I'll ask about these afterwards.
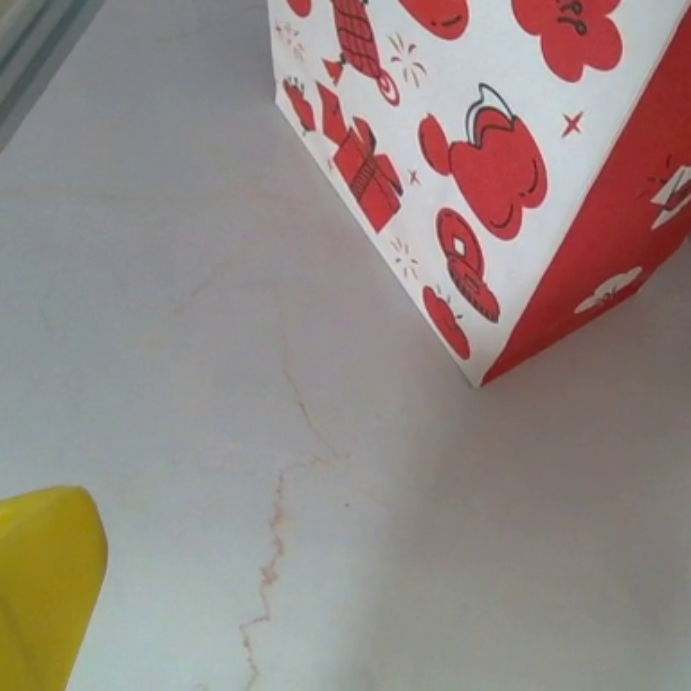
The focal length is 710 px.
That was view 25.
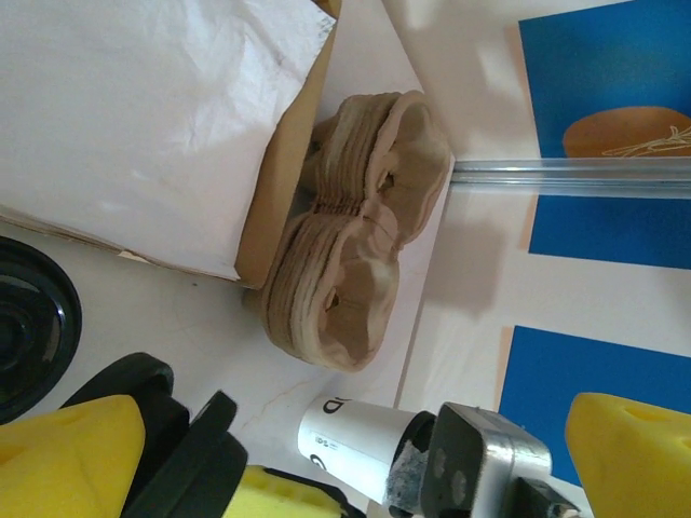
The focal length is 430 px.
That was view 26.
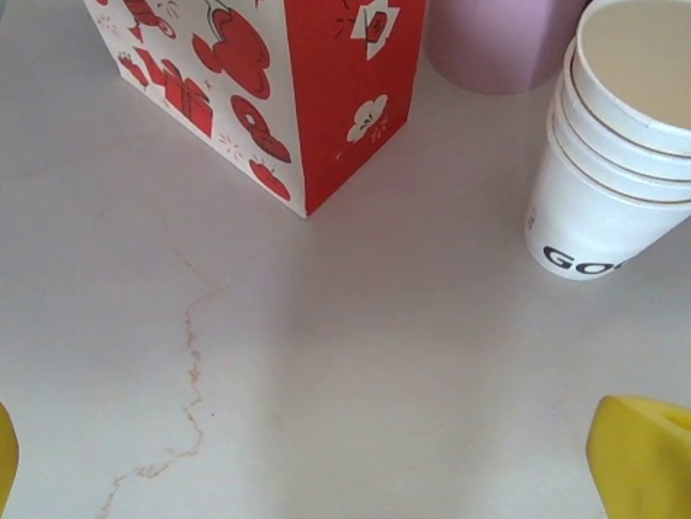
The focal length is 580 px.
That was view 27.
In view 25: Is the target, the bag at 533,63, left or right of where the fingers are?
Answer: right
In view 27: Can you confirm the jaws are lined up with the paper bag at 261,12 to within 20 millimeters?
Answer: no
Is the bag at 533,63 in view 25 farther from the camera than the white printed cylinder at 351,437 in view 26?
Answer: no
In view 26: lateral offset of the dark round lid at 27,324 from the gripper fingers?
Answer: left 141 millimeters
